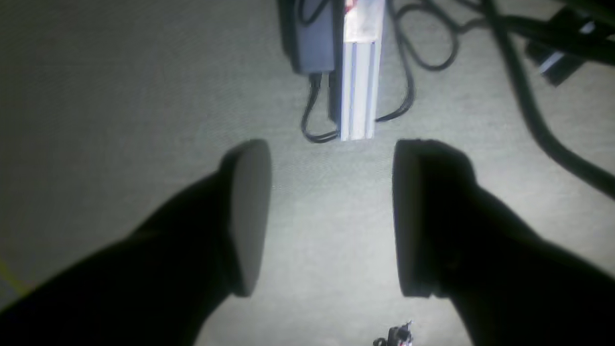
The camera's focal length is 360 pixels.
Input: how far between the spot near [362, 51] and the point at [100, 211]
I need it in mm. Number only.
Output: 693
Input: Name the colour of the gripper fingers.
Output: Black
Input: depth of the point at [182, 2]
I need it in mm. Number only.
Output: 644
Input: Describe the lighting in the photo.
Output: Dim, with dark corners
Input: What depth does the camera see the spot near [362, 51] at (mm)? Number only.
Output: 670
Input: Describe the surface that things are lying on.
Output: A plain, flat grey surface
